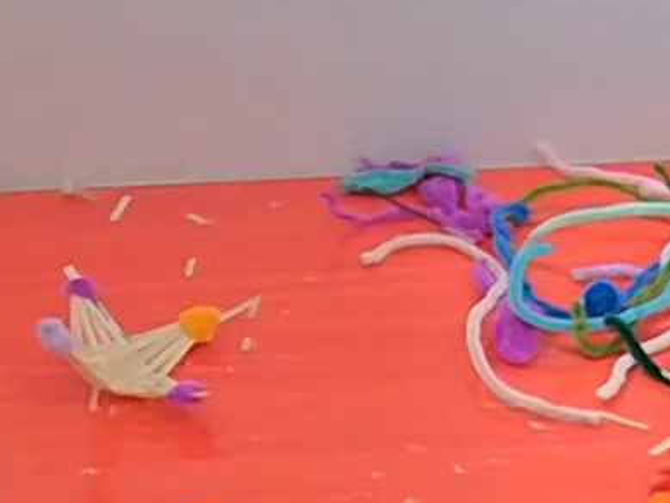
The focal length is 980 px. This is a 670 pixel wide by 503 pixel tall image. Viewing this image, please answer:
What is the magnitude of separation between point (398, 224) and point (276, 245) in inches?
3.13

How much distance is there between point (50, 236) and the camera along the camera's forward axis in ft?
2.083

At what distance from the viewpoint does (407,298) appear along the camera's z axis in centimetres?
56.7

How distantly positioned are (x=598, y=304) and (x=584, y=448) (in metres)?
0.099

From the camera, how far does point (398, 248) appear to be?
0.603 meters

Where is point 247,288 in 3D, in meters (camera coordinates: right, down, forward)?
(-0.052, 0.022, 0.591)

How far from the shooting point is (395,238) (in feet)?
1.992

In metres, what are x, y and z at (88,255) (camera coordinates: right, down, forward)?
(-0.151, 0.003, 0.615)

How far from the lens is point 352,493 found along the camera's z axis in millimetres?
438

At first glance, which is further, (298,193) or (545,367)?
(298,193)

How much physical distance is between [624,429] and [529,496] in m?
0.068

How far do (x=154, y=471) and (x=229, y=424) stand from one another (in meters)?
0.046

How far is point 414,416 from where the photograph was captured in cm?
47.8

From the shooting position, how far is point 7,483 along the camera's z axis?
45.9 centimetres

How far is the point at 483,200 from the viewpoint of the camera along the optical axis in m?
0.632

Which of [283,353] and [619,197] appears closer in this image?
[283,353]

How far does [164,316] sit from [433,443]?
19.5cm

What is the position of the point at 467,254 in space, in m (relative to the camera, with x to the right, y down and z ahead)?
(0.081, 0.002, 0.594)

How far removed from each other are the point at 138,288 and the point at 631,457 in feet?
1.000

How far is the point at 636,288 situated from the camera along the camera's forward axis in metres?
0.550

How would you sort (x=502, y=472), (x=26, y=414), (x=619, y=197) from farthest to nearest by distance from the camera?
1. (x=619, y=197)
2. (x=26, y=414)
3. (x=502, y=472)

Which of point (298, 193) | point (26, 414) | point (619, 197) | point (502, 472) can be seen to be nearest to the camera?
point (502, 472)

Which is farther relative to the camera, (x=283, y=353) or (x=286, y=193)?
(x=286, y=193)
